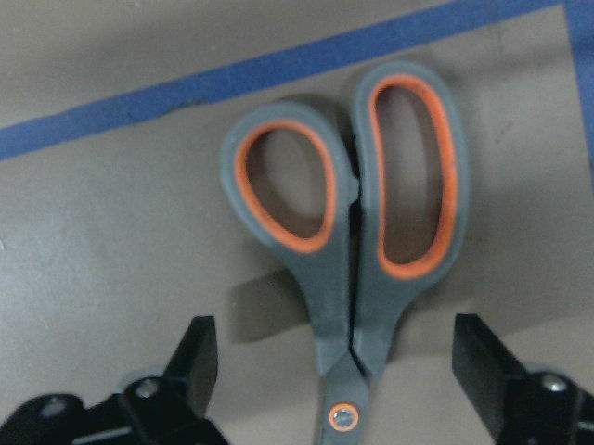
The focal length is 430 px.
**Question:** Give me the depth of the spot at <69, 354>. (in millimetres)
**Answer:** 159

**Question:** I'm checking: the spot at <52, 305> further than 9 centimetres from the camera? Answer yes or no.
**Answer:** Yes

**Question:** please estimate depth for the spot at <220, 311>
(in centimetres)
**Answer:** 15.6

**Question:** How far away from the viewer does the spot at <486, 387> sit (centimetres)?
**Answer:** 11.9

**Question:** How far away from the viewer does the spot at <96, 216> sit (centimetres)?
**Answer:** 15.0

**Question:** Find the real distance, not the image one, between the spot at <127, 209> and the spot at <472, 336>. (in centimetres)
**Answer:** 11.9

